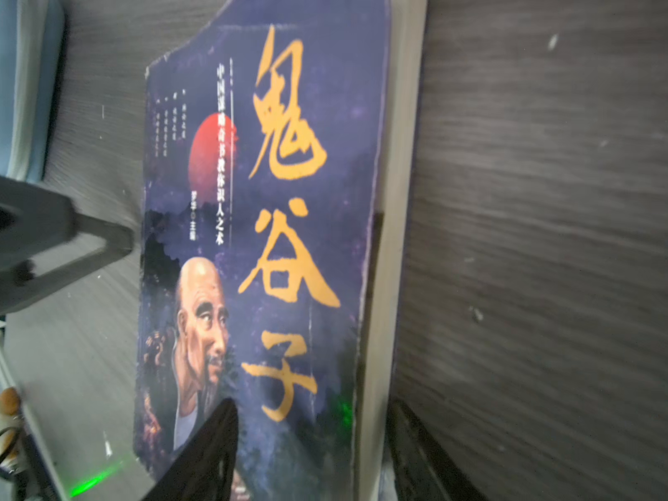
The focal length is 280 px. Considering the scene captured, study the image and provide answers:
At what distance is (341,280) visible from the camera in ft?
0.284

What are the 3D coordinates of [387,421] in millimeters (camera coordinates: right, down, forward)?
(17, 53, 94)

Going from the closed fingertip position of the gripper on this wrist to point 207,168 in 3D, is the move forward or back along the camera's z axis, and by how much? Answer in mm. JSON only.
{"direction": "forward", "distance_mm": 26}

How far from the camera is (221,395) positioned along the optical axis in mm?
115

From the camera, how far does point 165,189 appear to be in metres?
0.138

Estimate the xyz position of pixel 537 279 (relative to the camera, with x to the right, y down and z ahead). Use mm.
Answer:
(55, 8, 81)

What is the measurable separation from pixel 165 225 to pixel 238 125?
0.067m

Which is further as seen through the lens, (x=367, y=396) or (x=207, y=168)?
(x=207, y=168)

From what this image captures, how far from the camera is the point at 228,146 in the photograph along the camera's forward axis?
11.2 cm

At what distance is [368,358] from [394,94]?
72 mm

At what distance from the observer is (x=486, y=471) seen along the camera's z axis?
0.086m

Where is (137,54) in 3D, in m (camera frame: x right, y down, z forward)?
(-0.129, -0.121, 0.175)

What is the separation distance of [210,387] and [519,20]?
0.528ft

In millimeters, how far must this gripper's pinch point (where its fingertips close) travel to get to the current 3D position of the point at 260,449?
29

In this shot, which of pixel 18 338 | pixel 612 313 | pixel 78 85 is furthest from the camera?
pixel 18 338

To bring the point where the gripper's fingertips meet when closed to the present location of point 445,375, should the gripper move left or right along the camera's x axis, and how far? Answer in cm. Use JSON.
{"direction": "right", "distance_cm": 4.4}

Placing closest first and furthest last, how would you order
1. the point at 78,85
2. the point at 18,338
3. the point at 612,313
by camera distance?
the point at 612,313 → the point at 78,85 → the point at 18,338

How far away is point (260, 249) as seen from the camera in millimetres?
103

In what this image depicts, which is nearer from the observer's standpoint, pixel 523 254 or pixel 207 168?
pixel 523 254

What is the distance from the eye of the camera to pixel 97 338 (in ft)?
0.692

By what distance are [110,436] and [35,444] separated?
19.3 centimetres

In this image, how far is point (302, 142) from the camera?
9.3 centimetres

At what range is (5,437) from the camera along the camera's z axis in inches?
11.45

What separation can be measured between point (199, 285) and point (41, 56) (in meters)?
0.274

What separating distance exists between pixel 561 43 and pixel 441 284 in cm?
6.7

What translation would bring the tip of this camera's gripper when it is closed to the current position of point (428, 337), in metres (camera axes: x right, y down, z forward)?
(0.039, -0.025, 0.000)

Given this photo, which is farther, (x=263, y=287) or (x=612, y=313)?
(x=263, y=287)
